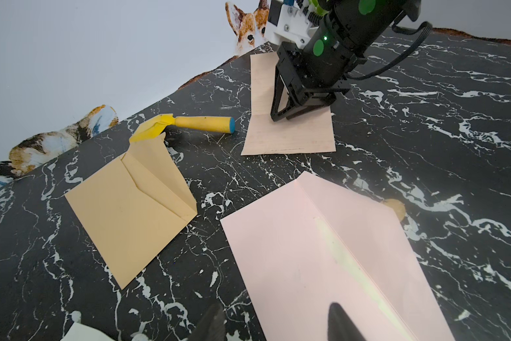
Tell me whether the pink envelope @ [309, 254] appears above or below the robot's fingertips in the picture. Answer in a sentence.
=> In the picture, the pink envelope @ [309, 254] is above the robot's fingertips.
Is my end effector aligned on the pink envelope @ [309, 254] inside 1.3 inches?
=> nope
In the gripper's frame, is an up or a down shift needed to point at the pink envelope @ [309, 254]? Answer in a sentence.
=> In the gripper frame, pointing straight at the pink envelope @ [309, 254] requires the gripper to move down.
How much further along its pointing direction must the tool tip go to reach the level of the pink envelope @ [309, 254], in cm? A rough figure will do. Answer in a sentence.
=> The along-axis distance from the fingertips to the pink envelope @ [309, 254] works out to 12 centimeters.
